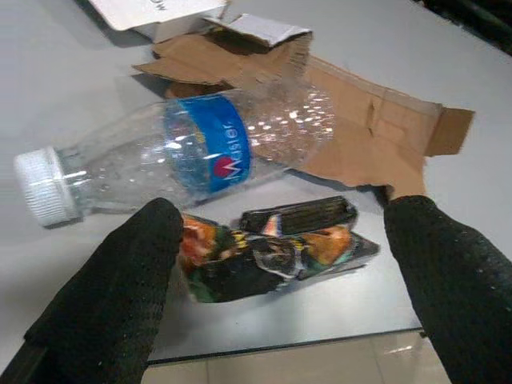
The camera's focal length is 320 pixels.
How wide do my fingers need to spread to hold the bottle at 182,150?
=> Close to 5.3 centimetres.
How long is the bottle at 182,150 in actual size?
=> 15.7 centimetres or so.
